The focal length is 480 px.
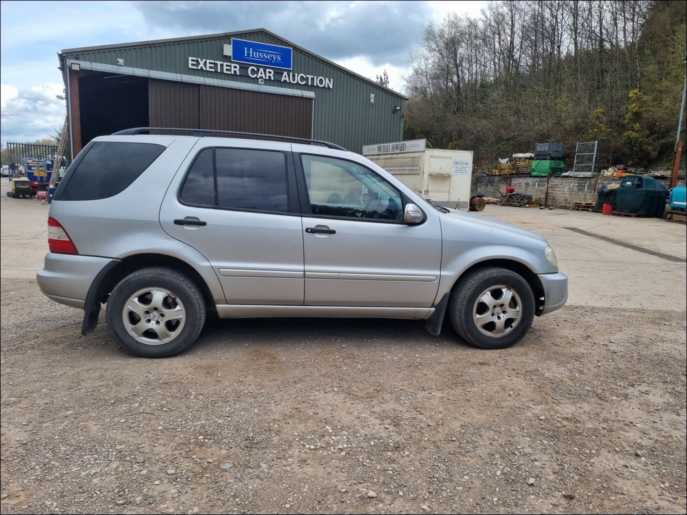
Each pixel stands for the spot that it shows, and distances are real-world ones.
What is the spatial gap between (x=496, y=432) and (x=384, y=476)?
0.86 m

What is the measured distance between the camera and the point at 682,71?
4.38m

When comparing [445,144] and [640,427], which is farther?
[445,144]

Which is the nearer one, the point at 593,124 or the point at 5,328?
the point at 5,328

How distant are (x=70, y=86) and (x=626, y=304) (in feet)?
55.8

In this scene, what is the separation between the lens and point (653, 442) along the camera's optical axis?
2.88m

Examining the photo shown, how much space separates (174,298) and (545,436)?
2.82m

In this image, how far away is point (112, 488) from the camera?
2289mm

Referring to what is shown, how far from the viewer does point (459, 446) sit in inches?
108

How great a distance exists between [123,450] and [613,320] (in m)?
5.04

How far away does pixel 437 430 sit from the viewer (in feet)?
9.56

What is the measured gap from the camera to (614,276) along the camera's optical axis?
7.86 m

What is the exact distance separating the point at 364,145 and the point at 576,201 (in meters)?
11.1

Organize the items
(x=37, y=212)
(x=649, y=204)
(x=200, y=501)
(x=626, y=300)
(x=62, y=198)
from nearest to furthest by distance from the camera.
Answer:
(x=200, y=501), (x=62, y=198), (x=626, y=300), (x=37, y=212), (x=649, y=204)

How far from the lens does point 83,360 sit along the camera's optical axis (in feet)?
12.4

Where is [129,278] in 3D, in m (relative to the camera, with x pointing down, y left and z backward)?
(0.16, 1.66, -3.77)

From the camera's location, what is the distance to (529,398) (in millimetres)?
3375

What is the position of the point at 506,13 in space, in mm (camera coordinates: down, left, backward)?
(-1659, -1108, -3295)

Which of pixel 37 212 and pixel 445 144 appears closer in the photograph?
pixel 37 212

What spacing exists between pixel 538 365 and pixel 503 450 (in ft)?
4.81

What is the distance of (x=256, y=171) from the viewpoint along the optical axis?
4.03 metres

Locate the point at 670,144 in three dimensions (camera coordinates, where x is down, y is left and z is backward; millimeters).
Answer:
(-5503, -15925, -23594)

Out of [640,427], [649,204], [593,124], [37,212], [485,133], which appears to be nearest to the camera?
[640,427]
